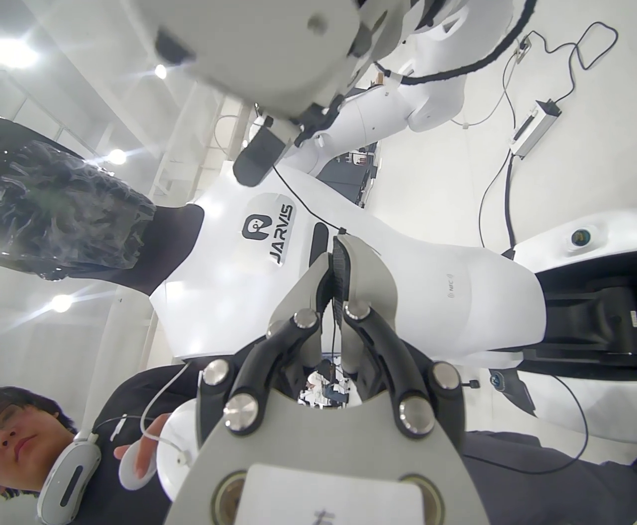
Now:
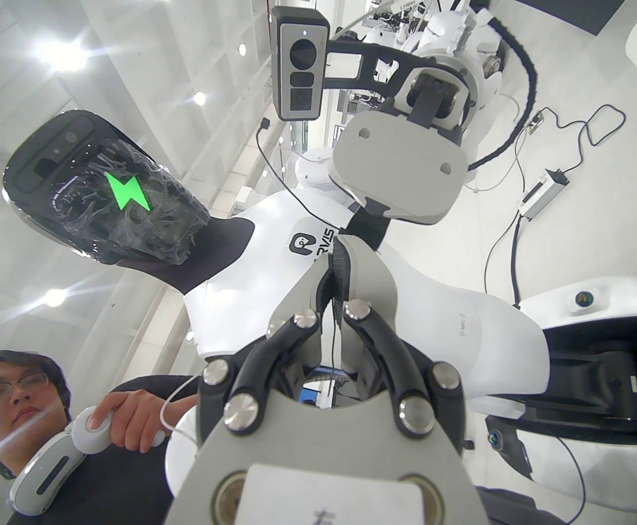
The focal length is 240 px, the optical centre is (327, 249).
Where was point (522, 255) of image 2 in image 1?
[516, 196]
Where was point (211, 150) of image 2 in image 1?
[182, 127]
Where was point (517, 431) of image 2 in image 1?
[518, 372]
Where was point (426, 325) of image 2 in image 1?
[411, 292]
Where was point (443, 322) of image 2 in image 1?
[429, 286]
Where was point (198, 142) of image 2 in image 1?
[167, 121]
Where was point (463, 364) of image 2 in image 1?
[454, 327]
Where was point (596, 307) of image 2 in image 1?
[593, 245]
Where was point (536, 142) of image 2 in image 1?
[525, 71]
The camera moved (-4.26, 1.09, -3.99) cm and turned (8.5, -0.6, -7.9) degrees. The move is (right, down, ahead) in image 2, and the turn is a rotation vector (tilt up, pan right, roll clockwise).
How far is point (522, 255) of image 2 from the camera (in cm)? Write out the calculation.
Same point in image 1: (516, 196)
Lens distortion: small
Without the rotation = (516, 196) rotated by (-8.5, 0.6, 7.9) degrees = (521, 258)
Parallax in y = 258 - 255 = 3 px, too small to triangulate
Depth by eye ≈ 134.1 cm
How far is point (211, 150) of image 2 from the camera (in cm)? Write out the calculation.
Same point in image 1: (182, 127)
Lens distortion: too large to triangulate
Depth by eye ≈ 456.7 cm
